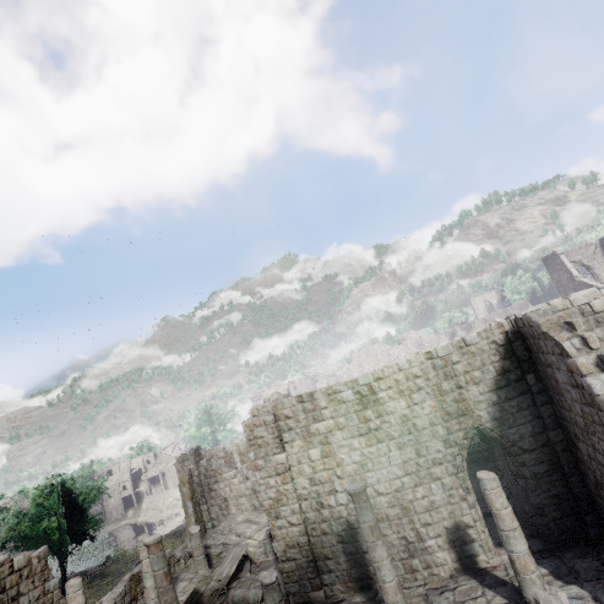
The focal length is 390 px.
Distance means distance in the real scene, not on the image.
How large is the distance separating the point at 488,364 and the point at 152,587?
632 inches

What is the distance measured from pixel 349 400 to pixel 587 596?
794 centimetres

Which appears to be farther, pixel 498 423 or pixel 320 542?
pixel 320 542

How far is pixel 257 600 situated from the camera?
14.5 metres

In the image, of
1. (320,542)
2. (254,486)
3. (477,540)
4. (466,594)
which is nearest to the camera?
(466,594)

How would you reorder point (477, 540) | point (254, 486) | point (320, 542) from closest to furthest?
point (477, 540)
point (320, 542)
point (254, 486)

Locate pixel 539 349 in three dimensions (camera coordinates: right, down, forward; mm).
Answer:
(6973, 1433, 11572)

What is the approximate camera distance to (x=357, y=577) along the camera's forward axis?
13659 millimetres

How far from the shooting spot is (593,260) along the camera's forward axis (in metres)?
33.8

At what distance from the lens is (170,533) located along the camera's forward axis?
121 ft

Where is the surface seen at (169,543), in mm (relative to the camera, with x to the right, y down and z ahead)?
(-10783, 19737, 31937)

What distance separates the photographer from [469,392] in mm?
13462

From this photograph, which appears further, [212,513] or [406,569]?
[212,513]

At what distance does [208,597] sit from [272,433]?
26.8 feet

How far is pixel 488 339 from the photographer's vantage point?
1358 centimetres

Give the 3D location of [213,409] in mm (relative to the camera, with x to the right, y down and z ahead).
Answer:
(-17109, 21085, 75911)

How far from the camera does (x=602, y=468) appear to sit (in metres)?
9.97

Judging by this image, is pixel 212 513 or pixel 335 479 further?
pixel 212 513

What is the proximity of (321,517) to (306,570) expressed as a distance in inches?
69.7

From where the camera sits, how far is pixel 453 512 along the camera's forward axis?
1312 centimetres

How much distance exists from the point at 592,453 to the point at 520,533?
2813 mm

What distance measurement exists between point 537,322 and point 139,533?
70659 mm

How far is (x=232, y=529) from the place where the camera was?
74.8 feet
